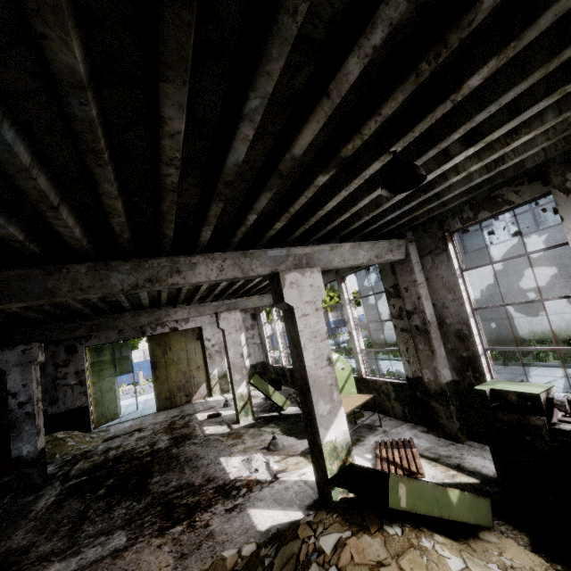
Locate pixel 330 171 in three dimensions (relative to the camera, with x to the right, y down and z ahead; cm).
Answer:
(48, -121, 304)

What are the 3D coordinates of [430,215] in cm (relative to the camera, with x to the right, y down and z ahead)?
(277, -134, 545)

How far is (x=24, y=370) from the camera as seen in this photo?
793cm

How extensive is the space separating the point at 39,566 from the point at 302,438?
5362 mm

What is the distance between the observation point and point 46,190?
243 cm

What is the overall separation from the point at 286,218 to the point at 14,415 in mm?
9254

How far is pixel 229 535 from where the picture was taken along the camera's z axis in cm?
445

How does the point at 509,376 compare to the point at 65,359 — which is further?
the point at 65,359

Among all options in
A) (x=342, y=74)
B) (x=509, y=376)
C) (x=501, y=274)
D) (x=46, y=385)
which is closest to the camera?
(x=342, y=74)

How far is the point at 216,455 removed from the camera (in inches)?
300

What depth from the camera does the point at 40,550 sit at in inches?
199

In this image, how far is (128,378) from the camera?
3122 cm

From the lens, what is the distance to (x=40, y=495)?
733 cm

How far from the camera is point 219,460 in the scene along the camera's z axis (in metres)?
7.26

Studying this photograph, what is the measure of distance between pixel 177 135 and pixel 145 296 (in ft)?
21.5

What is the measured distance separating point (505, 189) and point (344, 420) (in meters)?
4.67

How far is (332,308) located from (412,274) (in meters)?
48.8

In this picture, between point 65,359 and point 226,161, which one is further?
point 65,359

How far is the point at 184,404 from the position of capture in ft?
49.4

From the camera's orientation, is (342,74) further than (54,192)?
No

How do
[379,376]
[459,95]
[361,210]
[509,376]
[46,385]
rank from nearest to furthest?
1. [459,95]
2. [361,210]
3. [379,376]
4. [509,376]
5. [46,385]

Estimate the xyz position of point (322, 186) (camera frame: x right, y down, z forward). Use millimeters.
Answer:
(479, -1288, 3697)

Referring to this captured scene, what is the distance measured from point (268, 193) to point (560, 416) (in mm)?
4589
